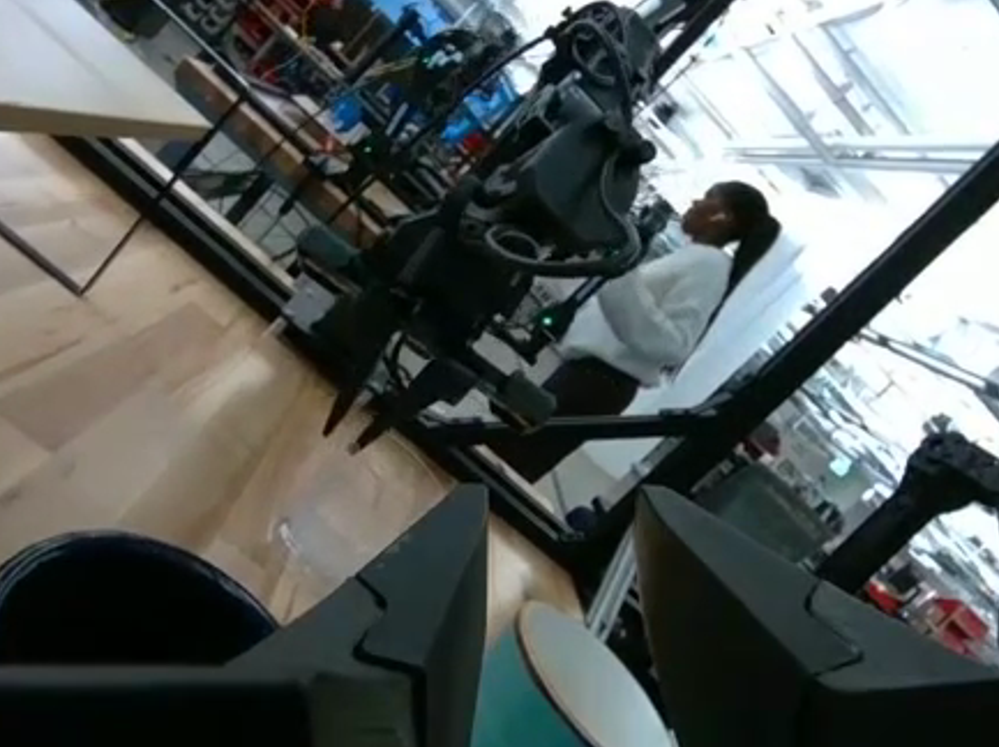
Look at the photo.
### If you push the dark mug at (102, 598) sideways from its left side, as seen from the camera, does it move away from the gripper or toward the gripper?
toward the gripper

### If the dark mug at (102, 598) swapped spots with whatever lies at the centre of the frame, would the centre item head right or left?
left

